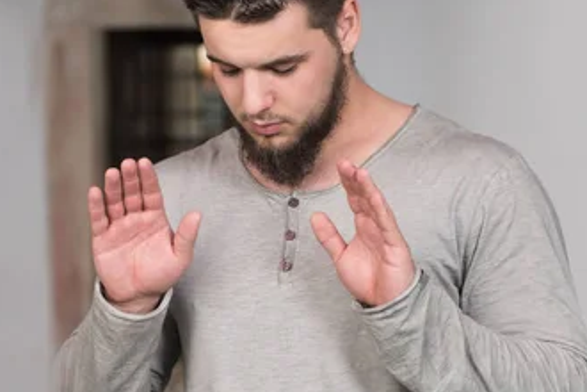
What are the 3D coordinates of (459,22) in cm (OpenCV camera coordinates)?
(75, -78, 767)

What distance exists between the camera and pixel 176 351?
2.32m

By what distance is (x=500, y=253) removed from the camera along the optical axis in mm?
2057

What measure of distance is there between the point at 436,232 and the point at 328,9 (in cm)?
31

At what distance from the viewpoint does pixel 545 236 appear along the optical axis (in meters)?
2.06

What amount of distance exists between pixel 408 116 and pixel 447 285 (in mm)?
252

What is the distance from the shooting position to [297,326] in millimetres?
2111

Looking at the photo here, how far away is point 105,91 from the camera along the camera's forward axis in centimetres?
861

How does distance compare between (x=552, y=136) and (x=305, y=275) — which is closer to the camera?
(x=305, y=275)

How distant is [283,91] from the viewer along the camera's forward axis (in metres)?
2.08

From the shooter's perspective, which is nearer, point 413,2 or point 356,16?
point 356,16

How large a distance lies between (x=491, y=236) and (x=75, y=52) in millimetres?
6604

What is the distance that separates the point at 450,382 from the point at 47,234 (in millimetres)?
6808

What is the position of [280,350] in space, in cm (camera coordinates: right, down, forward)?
(-2, 19, 210)

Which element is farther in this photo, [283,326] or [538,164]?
[538,164]

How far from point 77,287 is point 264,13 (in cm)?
660

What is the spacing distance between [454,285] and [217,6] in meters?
0.45

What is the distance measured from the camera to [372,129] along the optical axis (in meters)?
2.19

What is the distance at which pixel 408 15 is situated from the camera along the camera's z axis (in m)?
7.75

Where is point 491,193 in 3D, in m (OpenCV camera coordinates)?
(0.24, 0.00, 2.08)

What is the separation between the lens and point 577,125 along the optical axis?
7449 mm
